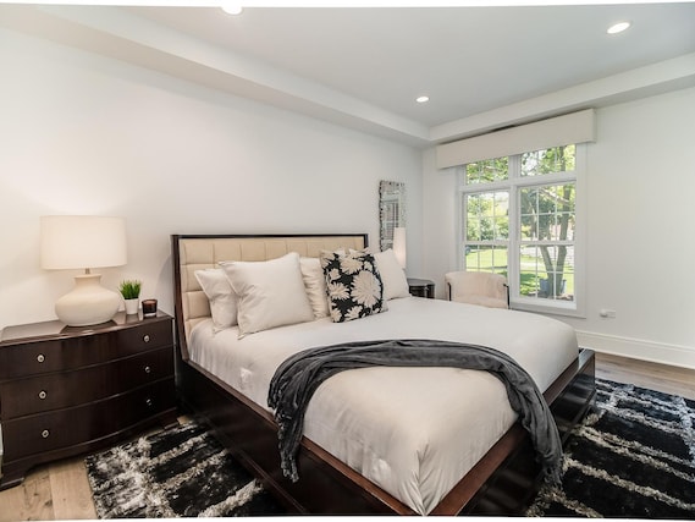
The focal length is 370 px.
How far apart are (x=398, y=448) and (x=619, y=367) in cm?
312

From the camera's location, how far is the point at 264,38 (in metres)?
2.60

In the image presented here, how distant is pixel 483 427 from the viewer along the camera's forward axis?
1.41 meters

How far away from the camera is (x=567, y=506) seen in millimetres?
1641

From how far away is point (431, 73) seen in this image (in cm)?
315

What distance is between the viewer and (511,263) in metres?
4.43

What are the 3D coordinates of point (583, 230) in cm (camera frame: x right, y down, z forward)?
(247, -32, 380)

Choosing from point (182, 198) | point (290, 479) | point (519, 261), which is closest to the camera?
point (290, 479)

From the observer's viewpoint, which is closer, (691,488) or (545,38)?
(691,488)

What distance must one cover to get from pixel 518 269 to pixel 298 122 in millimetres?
3057

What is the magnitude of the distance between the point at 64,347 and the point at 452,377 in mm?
2034

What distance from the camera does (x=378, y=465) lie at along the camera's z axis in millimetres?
1281

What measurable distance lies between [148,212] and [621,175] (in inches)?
167

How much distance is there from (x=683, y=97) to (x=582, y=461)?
10.7 feet

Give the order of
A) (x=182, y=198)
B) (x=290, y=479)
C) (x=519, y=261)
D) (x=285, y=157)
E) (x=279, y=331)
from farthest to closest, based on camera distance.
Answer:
(x=519, y=261) > (x=285, y=157) > (x=182, y=198) > (x=279, y=331) > (x=290, y=479)

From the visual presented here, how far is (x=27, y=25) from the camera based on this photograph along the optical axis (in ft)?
7.05

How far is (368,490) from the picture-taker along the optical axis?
1.27 metres

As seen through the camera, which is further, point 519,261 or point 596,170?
point 519,261

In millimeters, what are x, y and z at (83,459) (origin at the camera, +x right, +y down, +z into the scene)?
(-1495, 1122, 2092)

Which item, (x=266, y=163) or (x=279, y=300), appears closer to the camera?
(x=279, y=300)

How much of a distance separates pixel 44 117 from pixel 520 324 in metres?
3.24

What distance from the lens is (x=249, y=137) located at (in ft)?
10.6

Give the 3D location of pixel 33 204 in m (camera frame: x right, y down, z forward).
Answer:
(-1.92, -0.34, 2.26)
